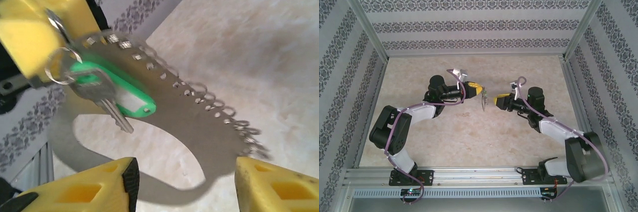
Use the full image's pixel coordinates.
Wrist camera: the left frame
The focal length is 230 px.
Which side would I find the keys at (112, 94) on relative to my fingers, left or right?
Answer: left
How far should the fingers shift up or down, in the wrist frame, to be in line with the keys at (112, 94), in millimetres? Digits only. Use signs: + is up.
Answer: +13
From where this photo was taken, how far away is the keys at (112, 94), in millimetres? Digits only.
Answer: 123
